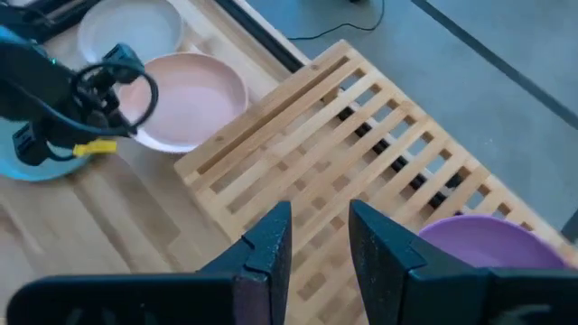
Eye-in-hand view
Query: i need the depth for point 511,71
(in cm)
Result: 159.2cm.
Query: i need the depth for point 405,116
(in cm)
Result: 33.8cm.
Query: Is point 69,102 more than 62cm from where the picture was taken? True or false?
Result: False.
Query: Find the distance between point 536,220 and the camera. (in cm)
Result: 30.2cm.
Query: Determine the distance from point 405,116 to point 397,21. (in cm)
Result: 159.3cm.
Query: In terms of distance from the camera, by what margin does point 397,21 exceed point 477,238 (cm)?
Result: 139.7cm.
Query: need distance point 536,220 to point 394,244
(in cm)
Result: 32.8cm.
Query: how far away is point 394,244 from the camera in this shot
(in cm)
Result: 7.0cm.
